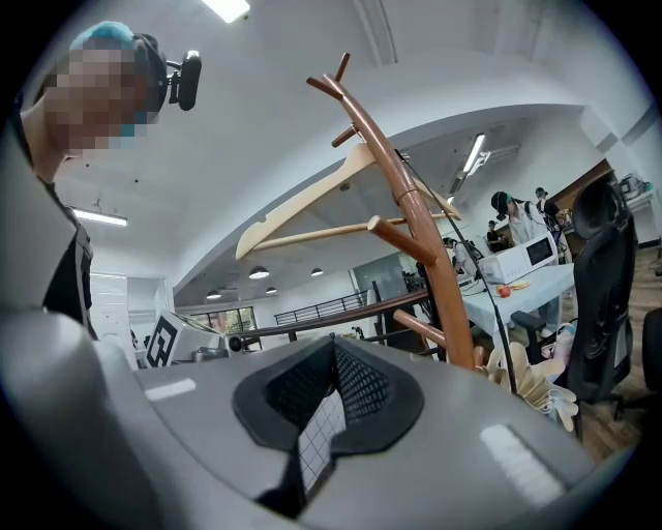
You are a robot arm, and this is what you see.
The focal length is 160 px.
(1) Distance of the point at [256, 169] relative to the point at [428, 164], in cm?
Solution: 370.6 centimetres
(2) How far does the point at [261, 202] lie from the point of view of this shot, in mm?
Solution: 1508 millimetres
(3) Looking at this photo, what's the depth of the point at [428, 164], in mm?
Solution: 3040 millimetres
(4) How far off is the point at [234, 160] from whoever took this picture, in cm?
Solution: 160.2 centimetres
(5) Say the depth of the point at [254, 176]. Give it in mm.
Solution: 1723 millimetres
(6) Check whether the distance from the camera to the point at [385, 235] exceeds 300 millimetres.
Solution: No
